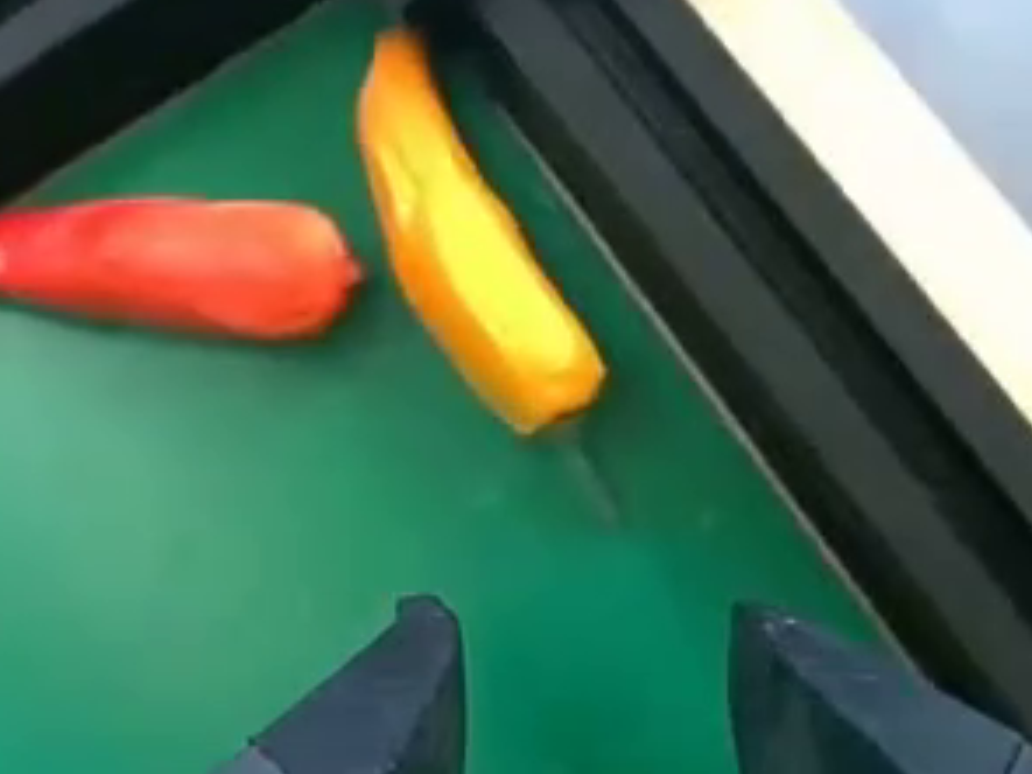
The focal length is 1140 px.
(1) To swap the yellow pepper at (x=481, y=295) and the red pepper at (x=232, y=267), which way should someone at the camera slide the yellow pepper at (x=481, y=295), right or left?
Solution: Left
(2) From the camera's viewpoint, would 'go left of the red pepper at (x=232, y=267)' be a good hint for finding the yellow pepper at (x=481, y=295)?
Solution: No
